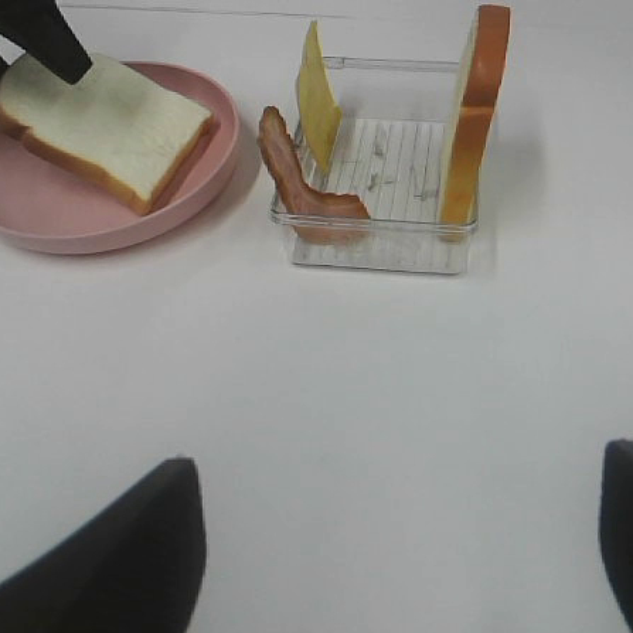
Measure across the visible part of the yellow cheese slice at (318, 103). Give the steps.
Actual span ≈ 8.8 cm
Endpoints: (306, 41), (329, 161)
Span in pixels = √((329 − 306)² + (161 − 41)²) = 122 px
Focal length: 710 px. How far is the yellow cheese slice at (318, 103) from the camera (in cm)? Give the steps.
Depth = focal length × actual span / span in pixels = 710 × 8.8 / 122 = 51.2 cm
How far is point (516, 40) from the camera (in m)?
0.661
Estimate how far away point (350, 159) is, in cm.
55.5
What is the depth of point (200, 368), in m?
0.429
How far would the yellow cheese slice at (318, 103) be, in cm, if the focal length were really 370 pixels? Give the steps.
Depth = focal length × actual span / span in pixels = 370 × 8.8 / 122 = 26.7 cm
